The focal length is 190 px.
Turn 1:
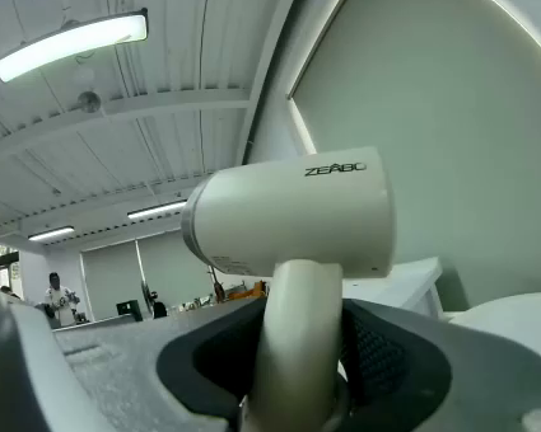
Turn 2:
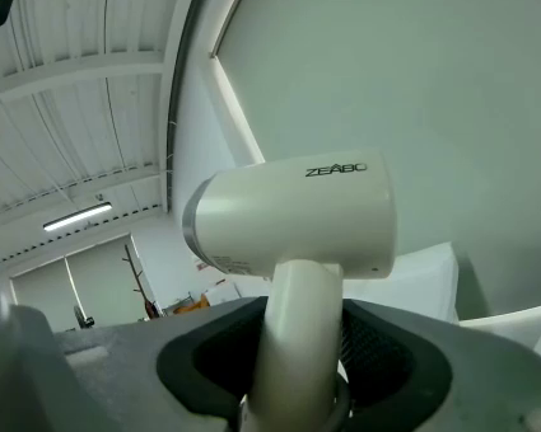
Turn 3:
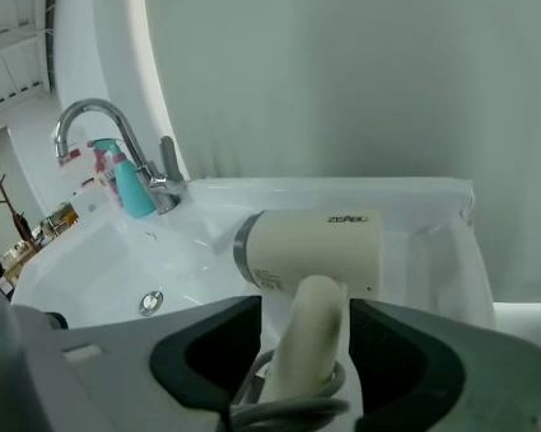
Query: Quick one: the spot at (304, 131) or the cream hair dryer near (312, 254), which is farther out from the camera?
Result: spot at (304, 131)
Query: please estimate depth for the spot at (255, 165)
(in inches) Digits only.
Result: 18.3
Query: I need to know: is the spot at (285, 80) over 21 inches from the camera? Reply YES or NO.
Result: NO.
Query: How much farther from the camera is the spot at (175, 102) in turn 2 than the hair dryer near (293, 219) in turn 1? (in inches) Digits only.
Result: 67.0
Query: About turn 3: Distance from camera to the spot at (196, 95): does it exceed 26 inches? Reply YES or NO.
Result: NO.
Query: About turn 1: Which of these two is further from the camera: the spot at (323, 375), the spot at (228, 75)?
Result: spot at (228, 75)
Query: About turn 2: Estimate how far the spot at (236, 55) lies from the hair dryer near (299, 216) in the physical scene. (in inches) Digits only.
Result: 57.3
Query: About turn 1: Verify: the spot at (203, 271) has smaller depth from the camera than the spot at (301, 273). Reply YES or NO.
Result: NO.
